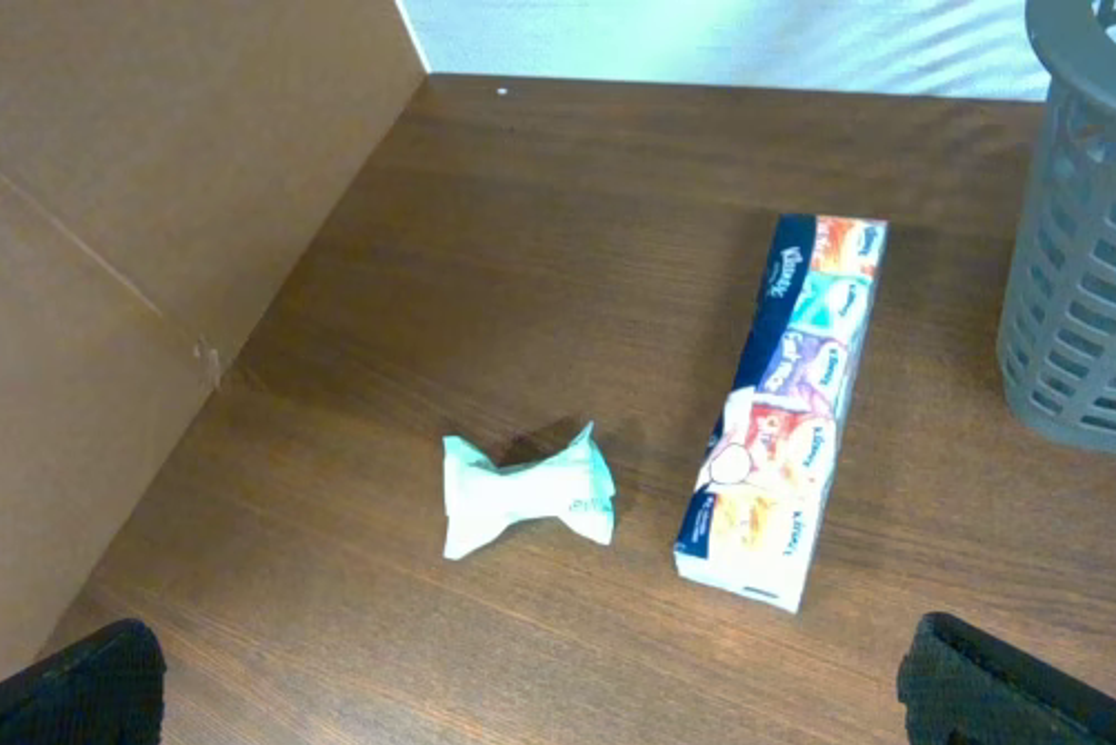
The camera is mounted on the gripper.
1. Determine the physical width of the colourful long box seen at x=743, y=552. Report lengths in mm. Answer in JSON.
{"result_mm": 66}
